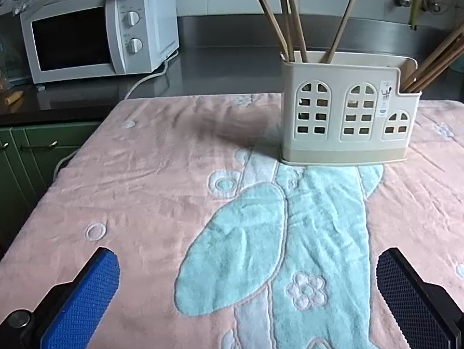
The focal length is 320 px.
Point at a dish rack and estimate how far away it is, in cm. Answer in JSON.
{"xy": [347, 113], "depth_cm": 39.4}
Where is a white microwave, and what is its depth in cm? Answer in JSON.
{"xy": [122, 31], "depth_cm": 75.2}
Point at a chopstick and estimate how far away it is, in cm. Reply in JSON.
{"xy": [329, 54], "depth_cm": 40.7}
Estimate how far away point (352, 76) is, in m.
0.365
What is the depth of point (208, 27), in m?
1.085
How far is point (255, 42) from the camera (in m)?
1.108
